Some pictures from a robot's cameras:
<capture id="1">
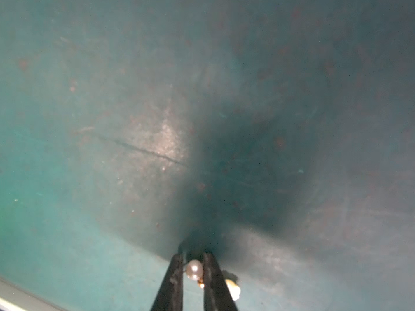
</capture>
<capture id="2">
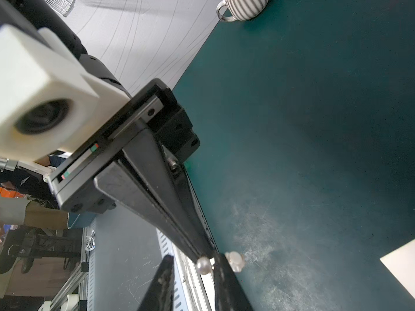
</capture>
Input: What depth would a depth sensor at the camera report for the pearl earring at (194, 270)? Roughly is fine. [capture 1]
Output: The distance from the camera to the pearl earring at (194, 270) is 9 centimetres.
